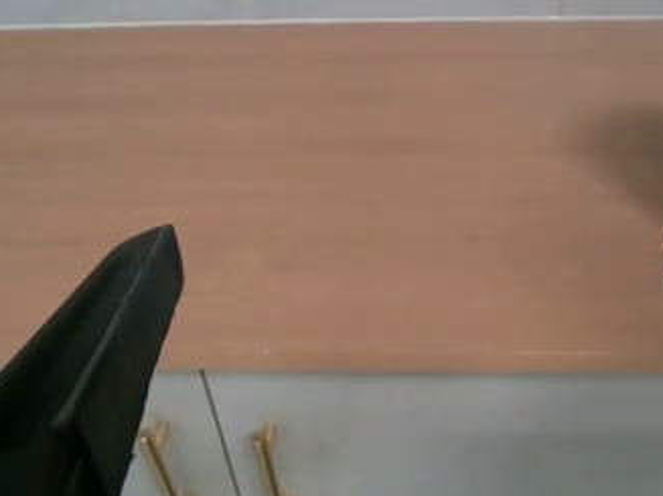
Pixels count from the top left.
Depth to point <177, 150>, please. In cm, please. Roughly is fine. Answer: It's roughly 66 centimeters from the lens.
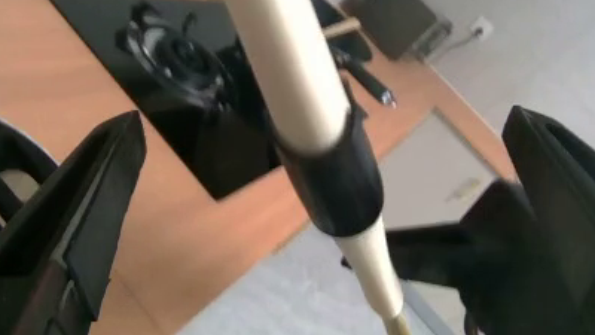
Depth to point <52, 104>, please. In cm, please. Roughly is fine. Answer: It's roughly 53 centimeters from the lens.
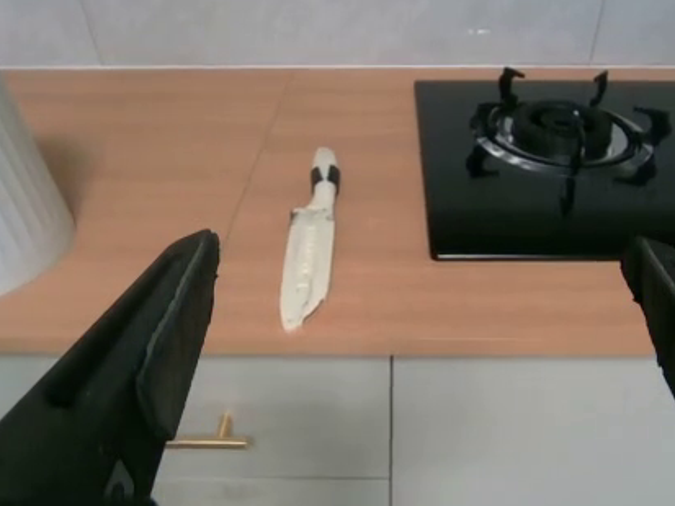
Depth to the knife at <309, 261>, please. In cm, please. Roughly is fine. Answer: It's roughly 49 centimeters from the lens.
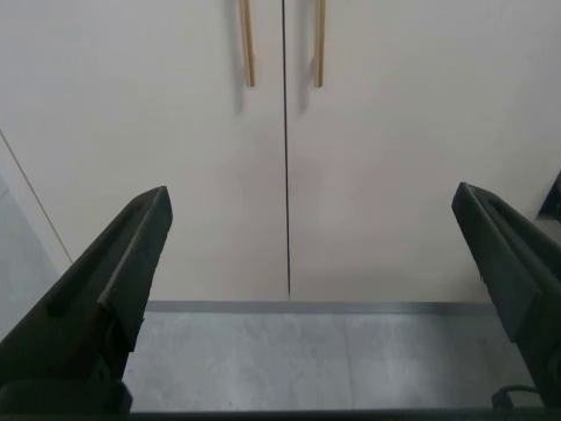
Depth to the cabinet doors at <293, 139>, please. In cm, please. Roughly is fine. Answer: It's roughly 56 centimeters from the lens.
